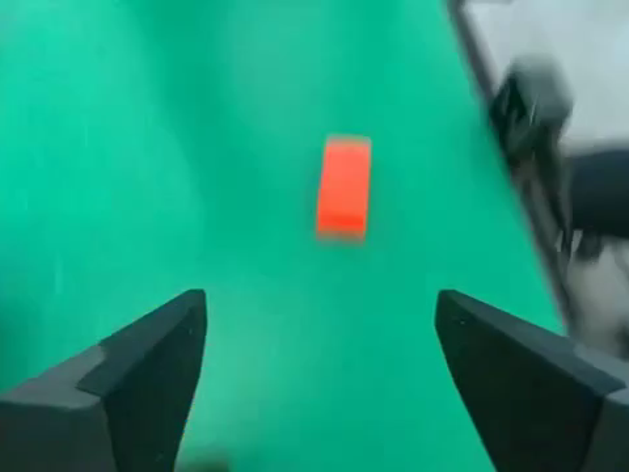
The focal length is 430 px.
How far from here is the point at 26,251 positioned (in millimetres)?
282

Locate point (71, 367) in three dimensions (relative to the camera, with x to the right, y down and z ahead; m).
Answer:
(-0.038, 0.021, 0.064)

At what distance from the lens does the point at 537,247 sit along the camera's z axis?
11.73 inches

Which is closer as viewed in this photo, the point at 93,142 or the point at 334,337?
the point at 334,337

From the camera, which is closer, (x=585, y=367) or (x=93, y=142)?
(x=585, y=367)

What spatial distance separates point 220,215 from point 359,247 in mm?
100

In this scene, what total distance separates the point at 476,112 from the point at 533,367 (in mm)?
313

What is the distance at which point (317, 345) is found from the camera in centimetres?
26.5

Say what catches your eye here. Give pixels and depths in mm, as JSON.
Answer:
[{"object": "bar", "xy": [343, 186], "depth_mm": 285}]

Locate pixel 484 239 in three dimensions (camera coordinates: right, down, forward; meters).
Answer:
(0.115, 0.002, 0.299)

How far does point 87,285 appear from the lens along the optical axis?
0.275 m

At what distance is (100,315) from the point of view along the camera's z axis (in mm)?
267

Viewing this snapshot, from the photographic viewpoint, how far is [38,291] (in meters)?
0.270

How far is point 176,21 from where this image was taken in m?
0.382

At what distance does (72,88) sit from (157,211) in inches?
5.78

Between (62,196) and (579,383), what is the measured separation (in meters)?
0.330

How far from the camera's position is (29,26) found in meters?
0.372

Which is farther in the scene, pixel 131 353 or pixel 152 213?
pixel 152 213
